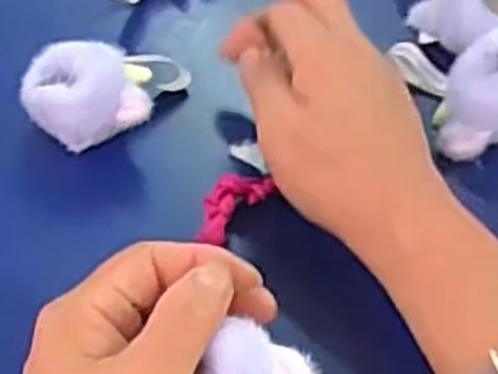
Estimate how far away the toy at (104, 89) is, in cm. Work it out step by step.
Edges: (20, 87), (188, 87)
True span: about 8.5 cm
Span in pixels = 188 - 20 = 168 px
Focal length: about 920 px
Depth = focal length * true span / span in pixels = 920 * 8.5 / 168 = 46.5 cm
